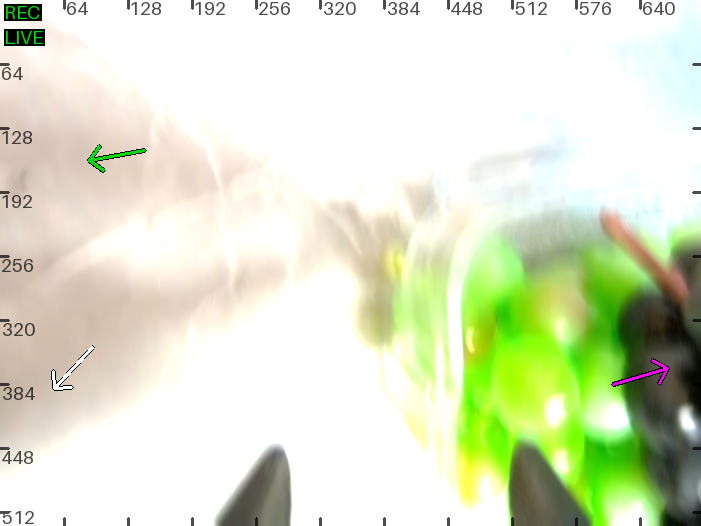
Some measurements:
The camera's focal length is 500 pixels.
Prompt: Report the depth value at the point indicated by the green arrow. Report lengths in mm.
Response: The camera is separated from the point indicated by the green arrow by 118 mm.

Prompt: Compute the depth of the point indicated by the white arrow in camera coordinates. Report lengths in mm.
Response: The image puts the point indicated by the white arrow at a depth of 127 mm.

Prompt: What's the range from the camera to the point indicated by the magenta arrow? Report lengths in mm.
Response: From where the picture was taken, the point indicated by the magenta arrow is about 104 mm away.

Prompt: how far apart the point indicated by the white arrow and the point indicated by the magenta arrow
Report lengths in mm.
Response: The actual distance between the point indicated by the white arrow and the point indicated by the magenta arrow is close to 137 mm.

